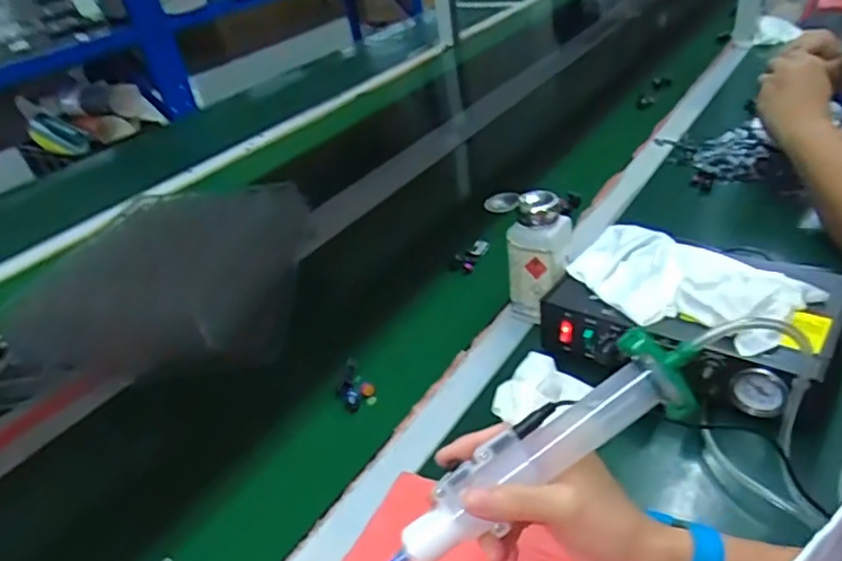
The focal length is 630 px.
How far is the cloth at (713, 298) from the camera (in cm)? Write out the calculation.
Edge pixels: (568, 264), (782, 337)
Physical size ≈ 20.6 cm
Size in the image = sqrt((782 - 568)^2 + (337 - 264)^2) = 226 px
Depth = focal length * physical size / size in the image = 630 * 20.6 / 226 = 57.4 cm
